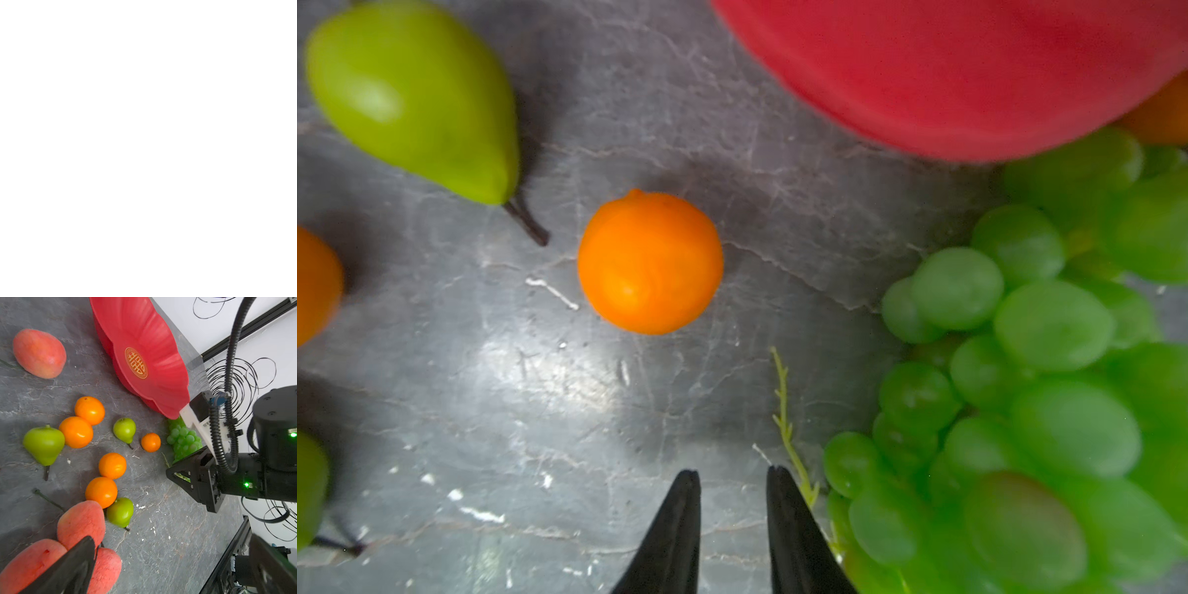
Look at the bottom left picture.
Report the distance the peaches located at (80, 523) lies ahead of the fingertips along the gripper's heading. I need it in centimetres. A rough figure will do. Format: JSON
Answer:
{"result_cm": 4}
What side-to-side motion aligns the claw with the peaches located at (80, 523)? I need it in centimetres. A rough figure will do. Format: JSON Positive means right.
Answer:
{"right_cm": -8}
